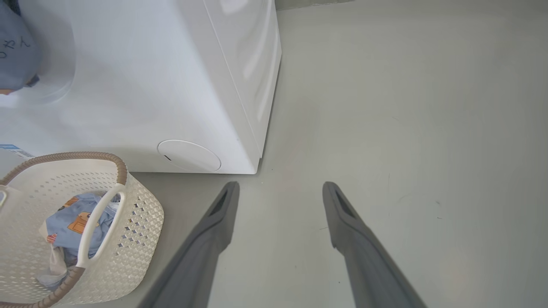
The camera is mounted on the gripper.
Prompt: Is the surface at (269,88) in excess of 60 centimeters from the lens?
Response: no

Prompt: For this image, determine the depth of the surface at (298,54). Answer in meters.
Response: about 0.592 meters

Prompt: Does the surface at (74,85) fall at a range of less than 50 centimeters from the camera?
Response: yes

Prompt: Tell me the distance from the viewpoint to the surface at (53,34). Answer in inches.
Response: about 8.1 inches

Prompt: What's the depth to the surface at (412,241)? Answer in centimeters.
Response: about 29.9 centimeters

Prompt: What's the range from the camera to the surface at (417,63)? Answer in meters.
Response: about 0.486 meters

